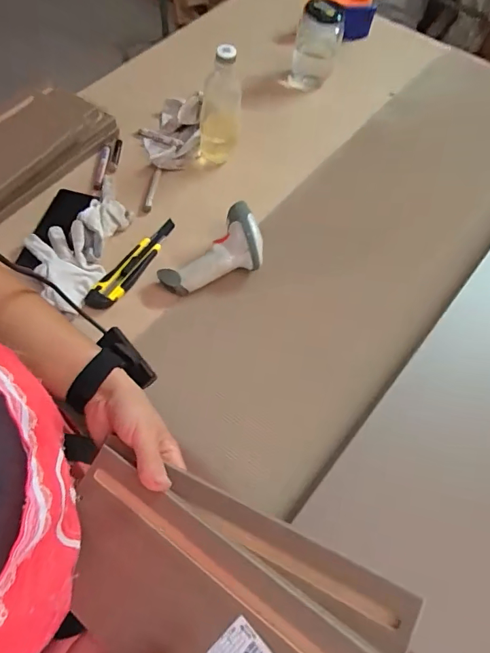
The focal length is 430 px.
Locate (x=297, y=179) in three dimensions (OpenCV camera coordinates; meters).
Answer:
(0.089, -0.257, 0.799)

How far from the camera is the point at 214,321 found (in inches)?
25.66

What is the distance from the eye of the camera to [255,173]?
0.803 meters

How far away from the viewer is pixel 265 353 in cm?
64.6

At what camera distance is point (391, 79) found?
0.918 meters

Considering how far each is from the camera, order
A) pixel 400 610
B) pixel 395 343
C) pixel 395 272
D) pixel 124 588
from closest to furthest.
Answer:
pixel 400 610 → pixel 124 588 → pixel 395 343 → pixel 395 272

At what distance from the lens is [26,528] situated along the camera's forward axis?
0.767 ft

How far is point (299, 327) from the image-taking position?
637 mm

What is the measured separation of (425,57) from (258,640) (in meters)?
1.055

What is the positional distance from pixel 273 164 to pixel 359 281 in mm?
301

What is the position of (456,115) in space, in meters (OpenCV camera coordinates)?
(0.382, -0.381, 0.860)

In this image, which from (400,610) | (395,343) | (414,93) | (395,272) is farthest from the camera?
(414,93)

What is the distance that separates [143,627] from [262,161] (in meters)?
0.752

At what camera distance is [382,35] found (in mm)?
995

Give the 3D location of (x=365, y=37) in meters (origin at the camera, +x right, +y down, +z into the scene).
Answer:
(0.246, -0.599, 0.980)

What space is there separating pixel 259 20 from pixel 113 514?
3.388 ft

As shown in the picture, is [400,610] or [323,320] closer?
[400,610]

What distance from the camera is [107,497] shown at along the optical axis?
1.142 ft

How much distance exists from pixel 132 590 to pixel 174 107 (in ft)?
2.562

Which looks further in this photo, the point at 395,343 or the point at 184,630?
the point at 395,343

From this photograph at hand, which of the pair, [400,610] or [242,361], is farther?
[242,361]

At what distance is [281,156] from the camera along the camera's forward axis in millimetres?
841

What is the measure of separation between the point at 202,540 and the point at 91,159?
2.163 ft
